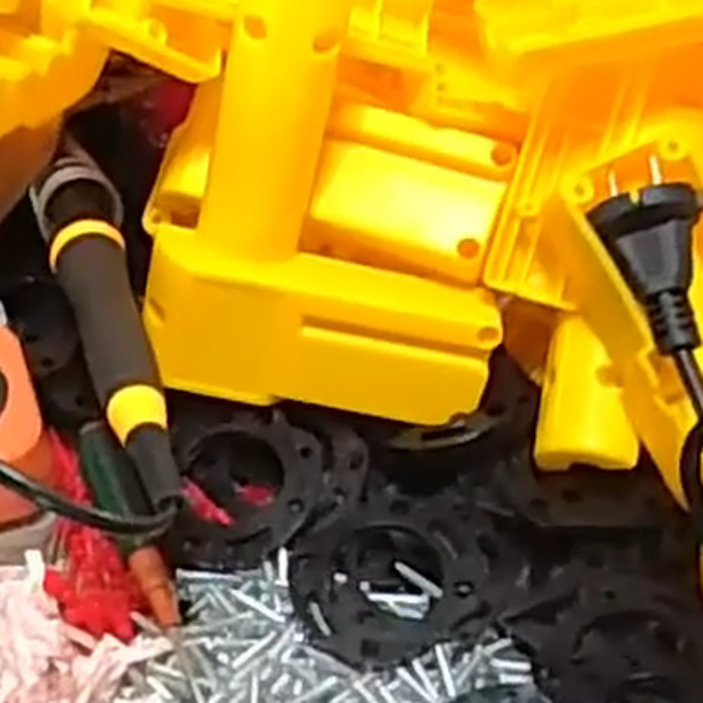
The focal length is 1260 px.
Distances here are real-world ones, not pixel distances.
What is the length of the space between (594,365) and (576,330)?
0.042ft

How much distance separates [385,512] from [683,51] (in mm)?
175

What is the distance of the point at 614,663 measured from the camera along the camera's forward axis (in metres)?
0.388

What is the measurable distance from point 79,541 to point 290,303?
10.2 centimetres

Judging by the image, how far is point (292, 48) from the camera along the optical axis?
1.224 ft

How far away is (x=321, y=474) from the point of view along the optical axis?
0.413 m

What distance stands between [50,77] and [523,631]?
0.232 m

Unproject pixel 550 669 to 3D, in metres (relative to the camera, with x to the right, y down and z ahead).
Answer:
(0.059, 0.095, 0.382)

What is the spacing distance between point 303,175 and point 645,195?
4.01 inches

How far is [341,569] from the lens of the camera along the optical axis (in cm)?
39.7

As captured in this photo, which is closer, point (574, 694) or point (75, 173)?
point (574, 694)

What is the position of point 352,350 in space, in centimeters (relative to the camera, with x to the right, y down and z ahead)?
(0.0, 0.0, 40.8)

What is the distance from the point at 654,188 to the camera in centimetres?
37.9

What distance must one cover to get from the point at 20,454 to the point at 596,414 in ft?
0.591

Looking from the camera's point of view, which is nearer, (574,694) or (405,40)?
(574,694)

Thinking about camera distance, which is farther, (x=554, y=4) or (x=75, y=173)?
(x=75, y=173)

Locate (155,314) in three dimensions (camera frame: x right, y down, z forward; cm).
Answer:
(-6.5, -1.2, 41.4)

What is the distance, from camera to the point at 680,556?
410 mm

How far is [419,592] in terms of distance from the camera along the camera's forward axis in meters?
0.404

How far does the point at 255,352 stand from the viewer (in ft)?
1.331

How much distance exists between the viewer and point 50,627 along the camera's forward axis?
14.84 inches
